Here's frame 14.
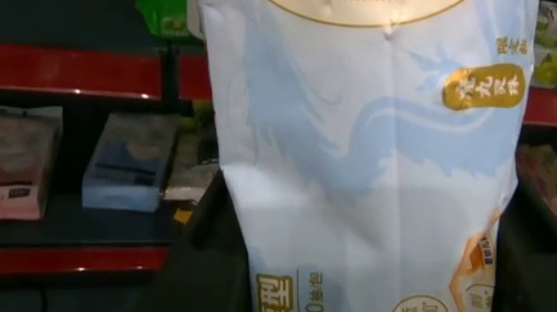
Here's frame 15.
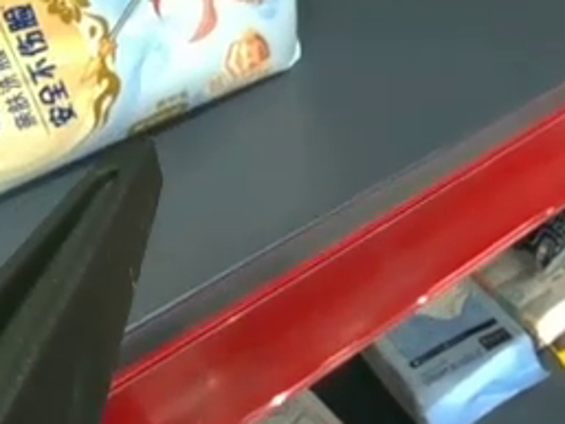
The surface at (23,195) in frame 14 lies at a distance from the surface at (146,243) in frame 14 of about 192 mm.
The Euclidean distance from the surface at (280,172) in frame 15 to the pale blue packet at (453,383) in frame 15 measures 401 mm.
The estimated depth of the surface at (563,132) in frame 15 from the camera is 280 mm.
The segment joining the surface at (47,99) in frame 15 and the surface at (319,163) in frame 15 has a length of 95 mm.
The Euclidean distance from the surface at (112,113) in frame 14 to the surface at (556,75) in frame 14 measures 690 mm.
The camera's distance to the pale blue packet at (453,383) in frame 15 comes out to 603 mm.
